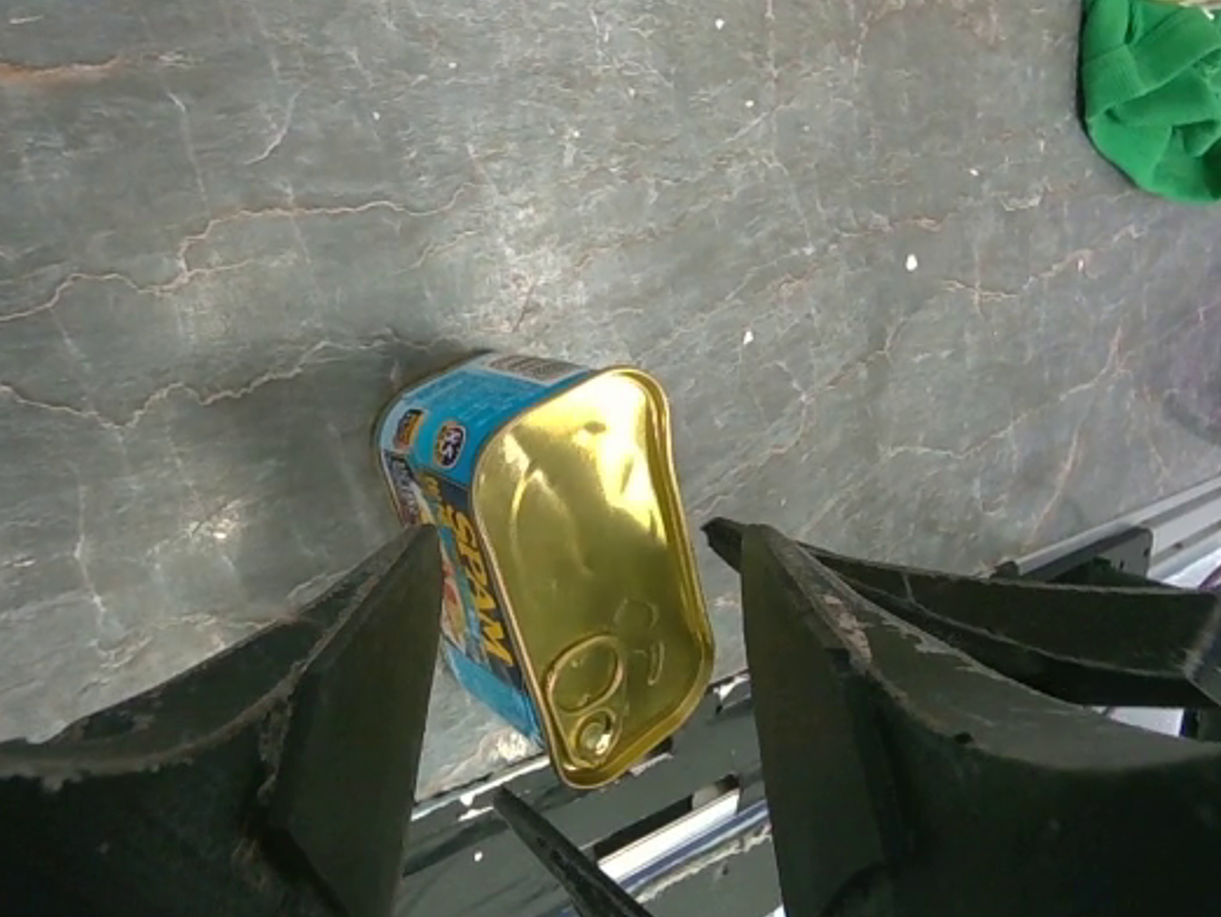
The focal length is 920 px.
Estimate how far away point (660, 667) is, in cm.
23.1
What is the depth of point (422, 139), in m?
0.215
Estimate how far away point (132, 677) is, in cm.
19.5
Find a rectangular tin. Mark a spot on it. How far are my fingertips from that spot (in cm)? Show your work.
Where the fingertips would meet: at (586, 542), depth: about 14.9 cm
Rectangular tin: at (553, 569), depth: about 20.2 cm
Forward = object depth - fingertip depth = 20.2 - 14.9 = 5.3 cm
Right of the fingertips: about -0.8 cm
Down from the fingertips: about 1.3 cm
Straight-line distance = sqrt(forward^2 + right^2 + down^2) = sqrt(5.3^2 + (-0.8)^2 + 1.3^2) = 5.5 cm
